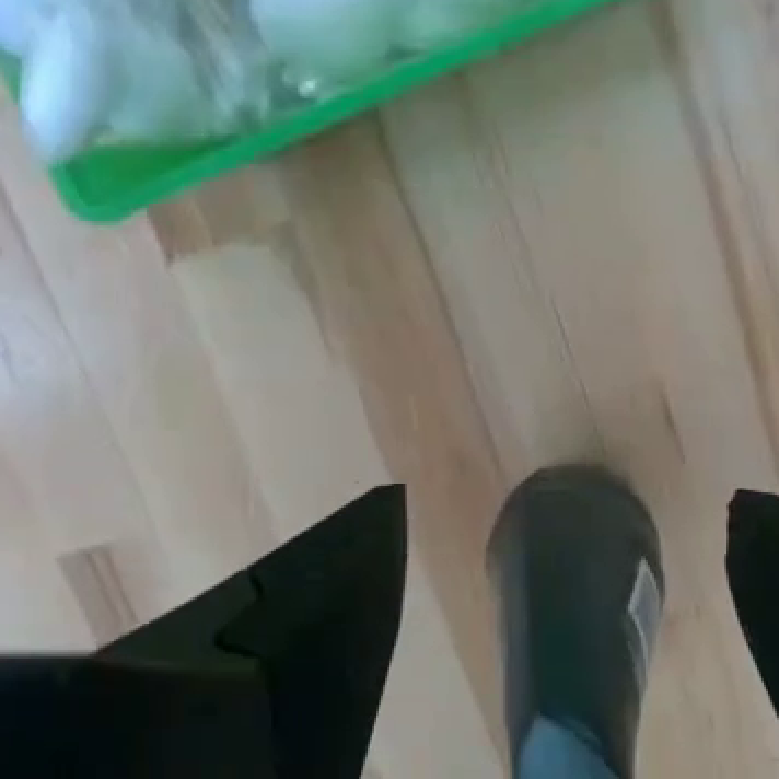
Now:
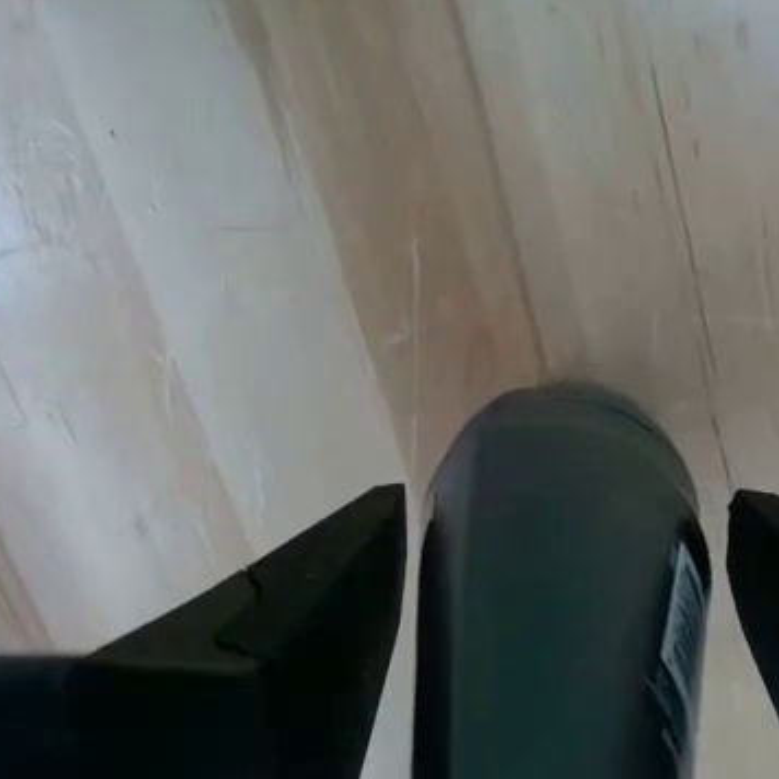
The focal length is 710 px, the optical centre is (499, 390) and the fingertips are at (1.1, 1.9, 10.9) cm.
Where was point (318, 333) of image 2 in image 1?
[353, 460]
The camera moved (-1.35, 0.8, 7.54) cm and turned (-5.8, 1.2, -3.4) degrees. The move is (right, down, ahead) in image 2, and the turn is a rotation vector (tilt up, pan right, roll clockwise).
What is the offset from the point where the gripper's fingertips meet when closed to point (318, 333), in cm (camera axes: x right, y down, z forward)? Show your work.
Match in image 1: (353, 460)
Lens distortion: small
With the camera's turn undone = (353, 460) rotated by (5.8, -1.2, 3.4) degrees = (336, 379)
Shift in y = 379 - 333 = 46 px
Pixels from centre = 379 - 390 = -11 px
Depth = (focal length · move down - pixels from centre · move ahead) / shift = (710 · 0.8 - (-11) · 7.54) / 46 = (568 - (-82.94)) / 46 = 650.94 / 46 = 14.2 cm
Right of the camera = (x - centre x) · depth / focal length = (318 - 499) · 14.2 / 710 = -3.6 cm
Down from the camera = (y - centre y) · depth / focal length = (333 - 390) · 14.2 / 710 = -1.1 cm
From the fingertips = (right, down, depth) - fingertips = (-3.6, -1.1, 14.2) - (1.1, 1.9, 10.9) = (-4.7, -3.0, 3.3) cm
Is that point where the fingertips would close? no
